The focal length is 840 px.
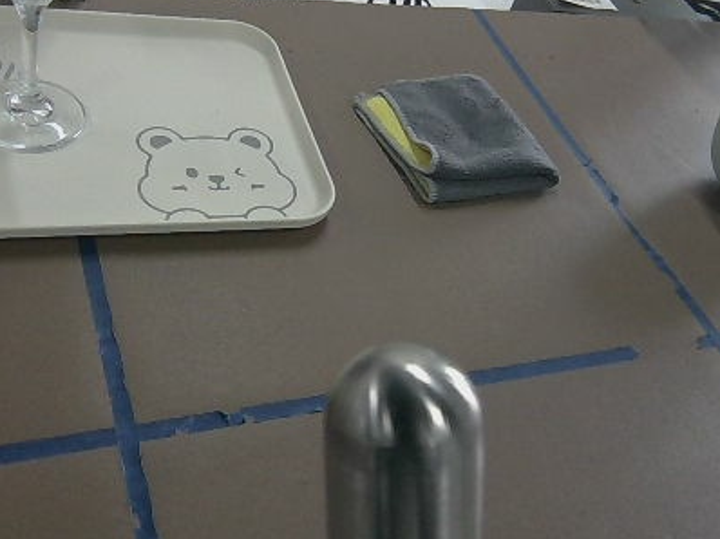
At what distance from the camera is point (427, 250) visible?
1.823 ft

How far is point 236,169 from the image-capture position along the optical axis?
55.6cm

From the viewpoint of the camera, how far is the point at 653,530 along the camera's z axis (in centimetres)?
45.8

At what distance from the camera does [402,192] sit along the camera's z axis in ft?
1.929

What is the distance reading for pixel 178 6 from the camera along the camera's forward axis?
0.669m

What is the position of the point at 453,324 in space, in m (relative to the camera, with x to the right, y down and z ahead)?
(0.057, 0.033, 0.518)

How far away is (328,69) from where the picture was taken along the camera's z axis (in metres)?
0.666

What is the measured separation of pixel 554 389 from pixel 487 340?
4.8 centimetres

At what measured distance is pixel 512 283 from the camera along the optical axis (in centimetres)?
55.8

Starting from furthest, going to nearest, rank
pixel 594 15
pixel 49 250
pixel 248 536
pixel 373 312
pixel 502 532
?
pixel 594 15, pixel 373 312, pixel 49 250, pixel 502 532, pixel 248 536

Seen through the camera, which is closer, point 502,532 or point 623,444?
point 502,532

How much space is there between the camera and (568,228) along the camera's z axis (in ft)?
2.013

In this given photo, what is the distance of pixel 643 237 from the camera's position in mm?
629

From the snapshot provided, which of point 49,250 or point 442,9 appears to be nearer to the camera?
point 49,250

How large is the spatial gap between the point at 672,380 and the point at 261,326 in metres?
0.261

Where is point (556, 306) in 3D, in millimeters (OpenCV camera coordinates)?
(128, 24, 553)

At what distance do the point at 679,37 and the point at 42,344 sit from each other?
0.737 metres

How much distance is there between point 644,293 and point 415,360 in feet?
1.627

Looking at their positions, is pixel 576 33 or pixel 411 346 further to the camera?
pixel 576 33

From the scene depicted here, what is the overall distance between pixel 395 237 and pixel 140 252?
166 millimetres

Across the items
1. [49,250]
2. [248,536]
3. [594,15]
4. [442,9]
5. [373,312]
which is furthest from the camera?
[594,15]

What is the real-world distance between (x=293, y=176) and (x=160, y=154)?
0.089m

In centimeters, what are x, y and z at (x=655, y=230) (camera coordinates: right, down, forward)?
(22.4, -3.0, 64.0)
